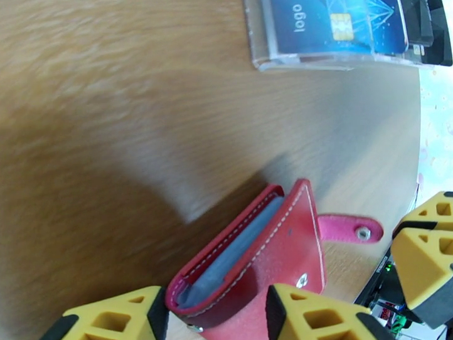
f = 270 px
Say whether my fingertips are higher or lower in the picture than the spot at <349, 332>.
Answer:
higher
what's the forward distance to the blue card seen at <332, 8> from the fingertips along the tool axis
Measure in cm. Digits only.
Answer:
3.8
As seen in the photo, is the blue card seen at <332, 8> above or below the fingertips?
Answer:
above
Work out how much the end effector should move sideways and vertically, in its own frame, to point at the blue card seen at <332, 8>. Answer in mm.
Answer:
right 39, then up 99
